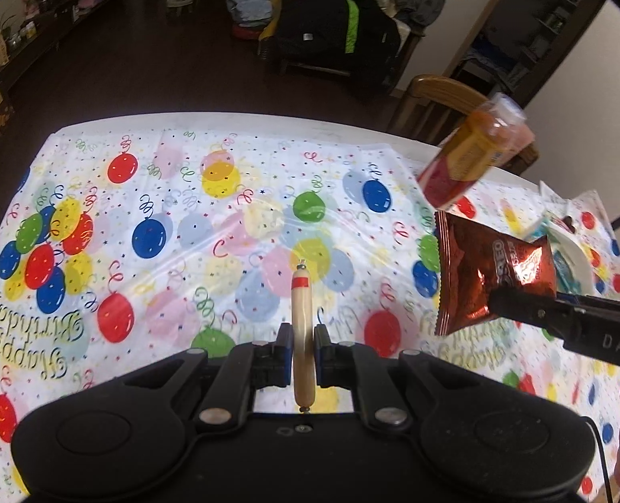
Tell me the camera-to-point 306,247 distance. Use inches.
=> 12.5 in
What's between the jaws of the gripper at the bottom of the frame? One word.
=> Sausage
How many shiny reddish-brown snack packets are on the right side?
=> There is one shiny reddish-brown packet.
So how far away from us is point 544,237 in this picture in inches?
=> 6.6 in
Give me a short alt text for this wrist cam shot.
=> Gripper over a party-themed table
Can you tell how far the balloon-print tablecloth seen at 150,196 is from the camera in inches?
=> 11.7 in
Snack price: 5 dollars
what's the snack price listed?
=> 5 dollars
